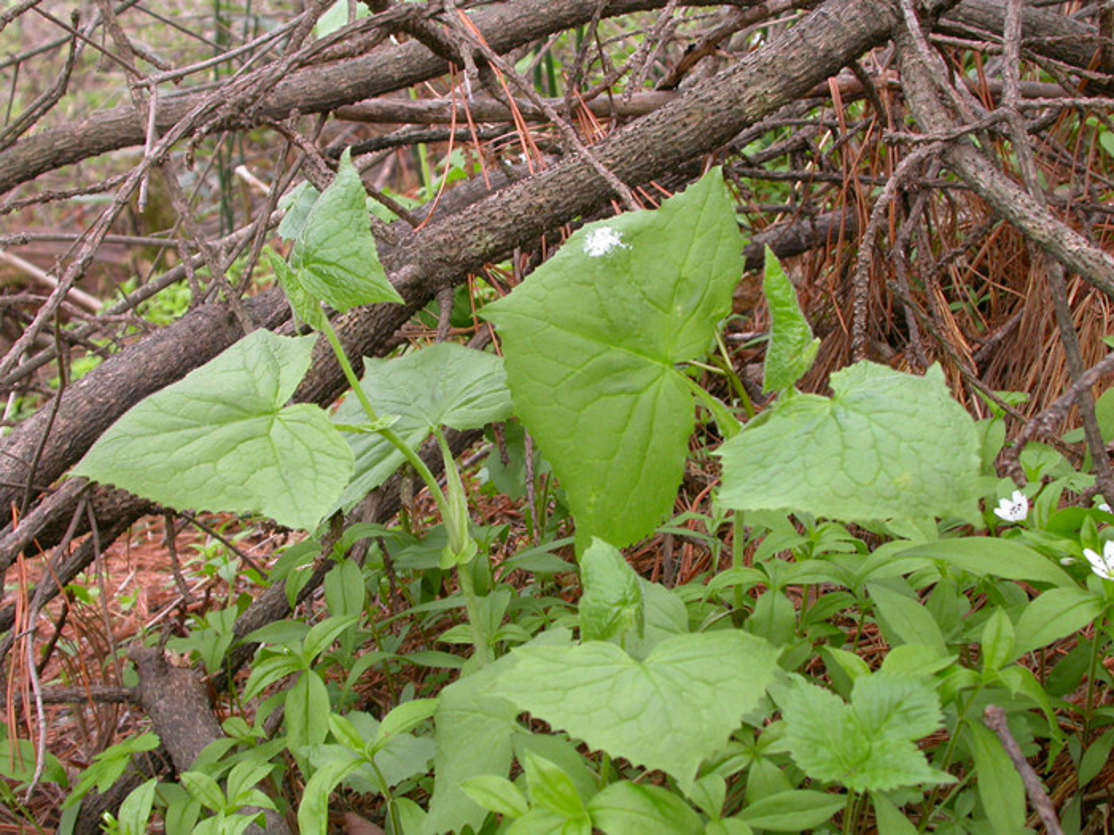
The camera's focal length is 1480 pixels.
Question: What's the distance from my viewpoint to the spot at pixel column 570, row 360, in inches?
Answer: About 25.4 inches

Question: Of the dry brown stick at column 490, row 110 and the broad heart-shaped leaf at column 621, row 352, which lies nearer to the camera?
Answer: The broad heart-shaped leaf

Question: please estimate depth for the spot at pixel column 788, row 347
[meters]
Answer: About 0.617 meters

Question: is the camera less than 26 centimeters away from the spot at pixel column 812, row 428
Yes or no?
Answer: No

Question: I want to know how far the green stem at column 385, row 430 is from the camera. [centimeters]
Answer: About 66.7 centimeters

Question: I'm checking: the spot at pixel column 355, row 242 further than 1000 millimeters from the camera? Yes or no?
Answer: No

